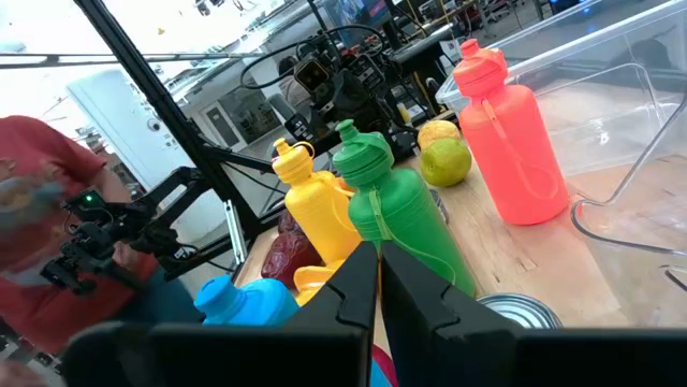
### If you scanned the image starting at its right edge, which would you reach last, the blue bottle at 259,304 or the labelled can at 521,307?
the blue bottle

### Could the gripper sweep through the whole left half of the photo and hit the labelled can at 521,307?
no

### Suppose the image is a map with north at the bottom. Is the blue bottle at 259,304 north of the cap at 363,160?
yes

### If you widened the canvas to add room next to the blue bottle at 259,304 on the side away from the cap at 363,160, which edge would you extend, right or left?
left

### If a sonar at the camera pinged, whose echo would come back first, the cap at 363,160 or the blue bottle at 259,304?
the blue bottle

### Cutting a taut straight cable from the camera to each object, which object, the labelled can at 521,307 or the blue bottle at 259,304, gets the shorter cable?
the blue bottle

